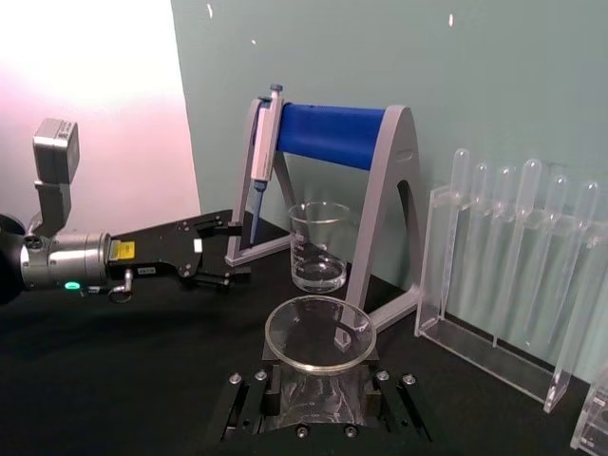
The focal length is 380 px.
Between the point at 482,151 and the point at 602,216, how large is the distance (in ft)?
0.43

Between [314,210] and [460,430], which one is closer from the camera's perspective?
[460,430]

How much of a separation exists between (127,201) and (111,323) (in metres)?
0.62

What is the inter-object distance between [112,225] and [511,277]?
3.250 feet

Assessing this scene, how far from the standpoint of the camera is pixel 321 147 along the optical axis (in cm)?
48.1

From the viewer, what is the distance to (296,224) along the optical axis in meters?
0.53

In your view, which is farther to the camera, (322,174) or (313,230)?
(322,174)

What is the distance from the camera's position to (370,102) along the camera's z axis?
1.736 ft

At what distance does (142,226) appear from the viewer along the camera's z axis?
108.7cm

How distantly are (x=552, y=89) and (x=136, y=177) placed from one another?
0.97 metres

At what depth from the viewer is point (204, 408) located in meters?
0.37

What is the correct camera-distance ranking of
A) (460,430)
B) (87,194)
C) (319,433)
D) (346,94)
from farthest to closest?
1. (87,194)
2. (346,94)
3. (460,430)
4. (319,433)

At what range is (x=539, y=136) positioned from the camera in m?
0.37

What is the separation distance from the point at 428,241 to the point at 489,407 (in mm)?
174

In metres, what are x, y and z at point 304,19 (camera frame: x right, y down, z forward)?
(0.005, -0.332, 0.591)

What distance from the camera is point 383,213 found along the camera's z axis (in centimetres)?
41.5

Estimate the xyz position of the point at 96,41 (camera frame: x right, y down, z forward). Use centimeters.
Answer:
(-48.5, -44.3, 87.6)

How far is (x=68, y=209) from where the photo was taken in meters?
0.35

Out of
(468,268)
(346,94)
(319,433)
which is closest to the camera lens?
(319,433)

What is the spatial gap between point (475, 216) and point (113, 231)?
0.97 metres

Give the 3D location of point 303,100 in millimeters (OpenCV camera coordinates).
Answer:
(3, -221, 644)

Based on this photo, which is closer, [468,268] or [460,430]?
[460,430]

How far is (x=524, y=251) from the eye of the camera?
1.280 ft
